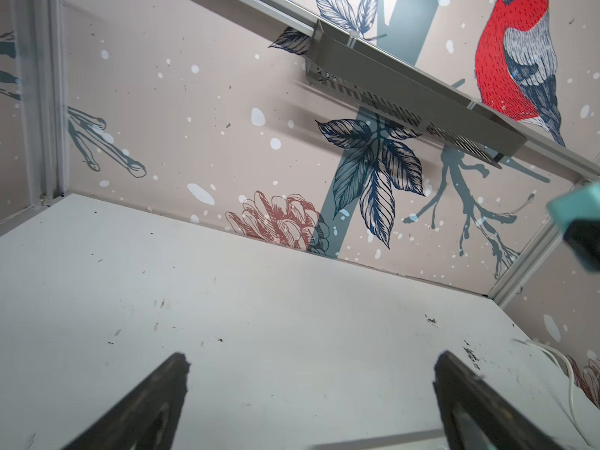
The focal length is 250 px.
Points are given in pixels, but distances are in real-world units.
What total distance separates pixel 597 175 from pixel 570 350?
41.8 centimetres

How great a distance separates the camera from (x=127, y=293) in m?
0.37

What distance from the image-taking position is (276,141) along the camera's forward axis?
54.9 centimetres

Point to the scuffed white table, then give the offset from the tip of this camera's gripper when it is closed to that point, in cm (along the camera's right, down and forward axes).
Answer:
(263, 312), offset (-6.2, 8.5, 32.8)

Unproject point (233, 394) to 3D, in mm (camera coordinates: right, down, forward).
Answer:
(-78, 187, 306)

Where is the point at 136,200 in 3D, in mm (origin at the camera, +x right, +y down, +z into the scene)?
(-356, -51, 566)

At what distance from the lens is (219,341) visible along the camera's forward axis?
0.36 m

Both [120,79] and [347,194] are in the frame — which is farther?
[347,194]

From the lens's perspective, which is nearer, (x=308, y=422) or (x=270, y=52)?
(x=308, y=422)

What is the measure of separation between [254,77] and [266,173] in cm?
18.2

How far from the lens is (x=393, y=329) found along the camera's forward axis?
49.9cm

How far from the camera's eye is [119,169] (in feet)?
1.76

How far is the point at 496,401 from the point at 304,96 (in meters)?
0.54

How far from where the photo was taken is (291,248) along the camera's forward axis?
66.9 centimetres

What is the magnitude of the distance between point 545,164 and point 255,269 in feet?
2.52

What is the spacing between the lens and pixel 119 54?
0.45m

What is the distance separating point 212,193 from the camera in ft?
1.90

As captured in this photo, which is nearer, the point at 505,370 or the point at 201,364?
the point at 201,364
